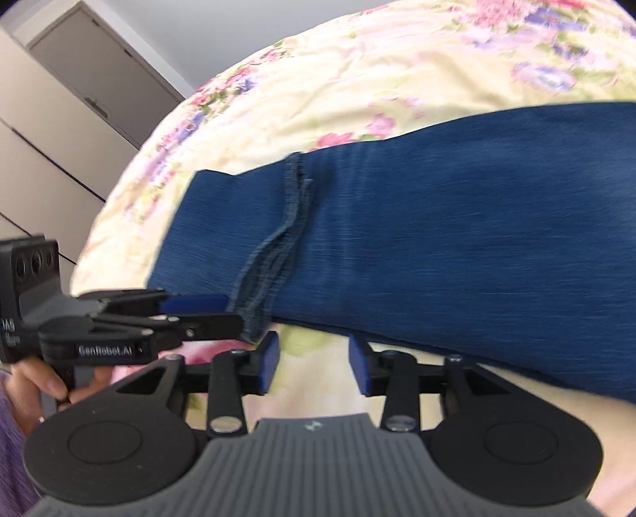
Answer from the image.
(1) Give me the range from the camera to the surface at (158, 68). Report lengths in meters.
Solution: 2.170
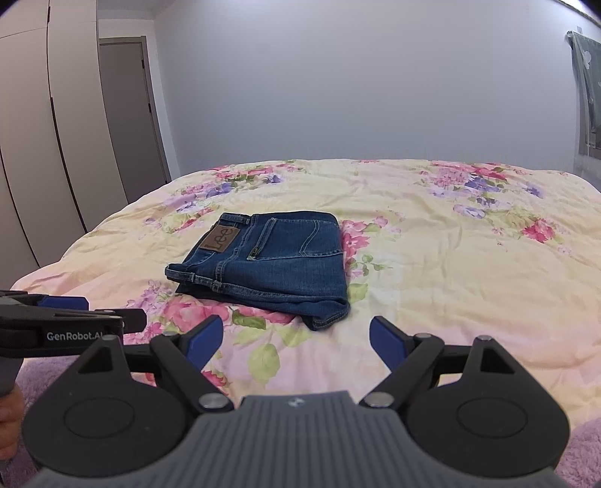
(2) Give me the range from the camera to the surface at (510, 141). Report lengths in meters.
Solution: 1.463
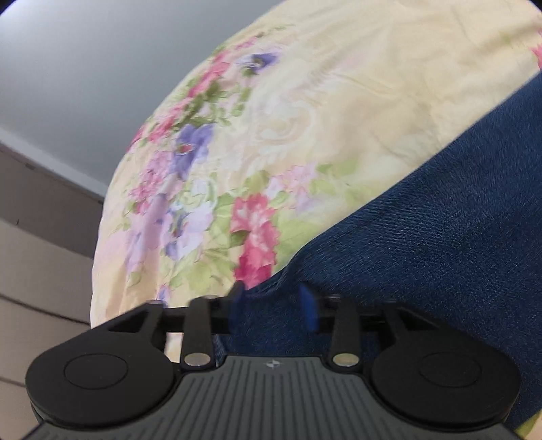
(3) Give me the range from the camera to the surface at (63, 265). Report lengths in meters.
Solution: 1.135
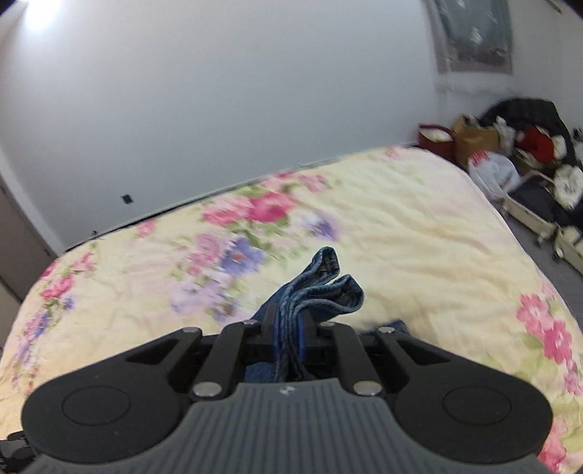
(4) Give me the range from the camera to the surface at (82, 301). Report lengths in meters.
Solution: 0.672
